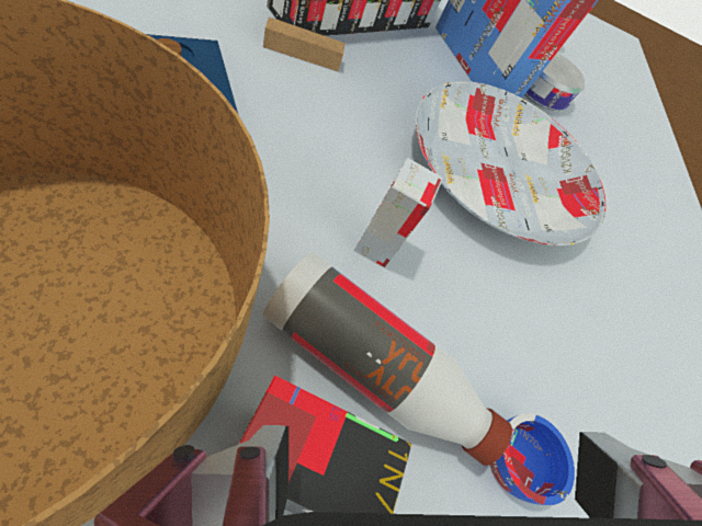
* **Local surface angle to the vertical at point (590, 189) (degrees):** 47 degrees
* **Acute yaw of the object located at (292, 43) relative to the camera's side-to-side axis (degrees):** 4 degrees
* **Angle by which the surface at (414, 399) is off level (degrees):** 46 degrees
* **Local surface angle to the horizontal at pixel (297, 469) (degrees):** 0 degrees
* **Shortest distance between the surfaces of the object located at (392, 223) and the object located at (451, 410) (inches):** 1.7 in
